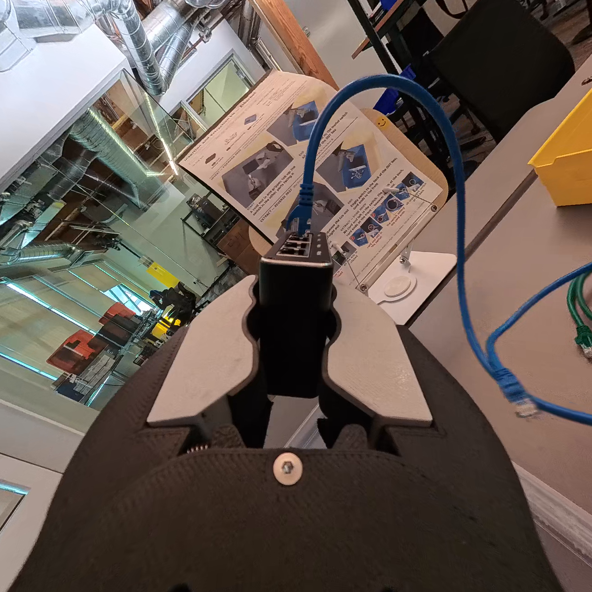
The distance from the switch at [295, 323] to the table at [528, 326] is 40.6 cm.
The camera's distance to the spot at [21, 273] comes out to 439.3 cm.
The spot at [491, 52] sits 82.7 cm from the camera.
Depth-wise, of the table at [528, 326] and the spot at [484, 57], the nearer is the table at [528, 326].
